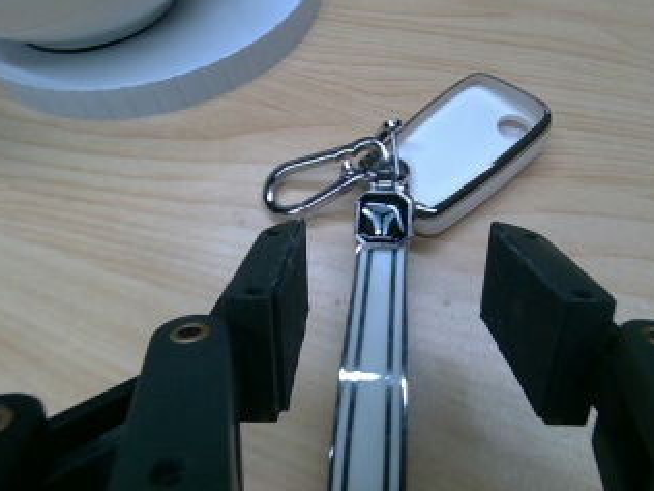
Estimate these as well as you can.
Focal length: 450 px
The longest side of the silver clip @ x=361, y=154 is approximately 0.046 meters.
